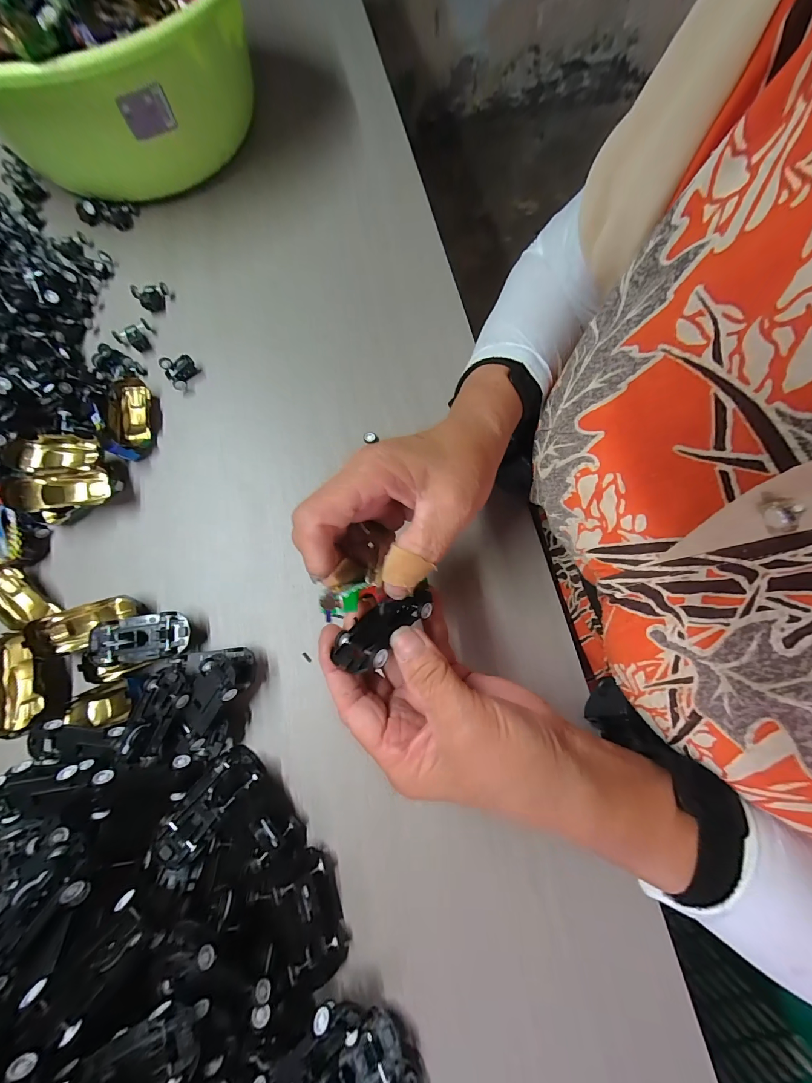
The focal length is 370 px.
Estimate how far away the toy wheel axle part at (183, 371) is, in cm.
33.1
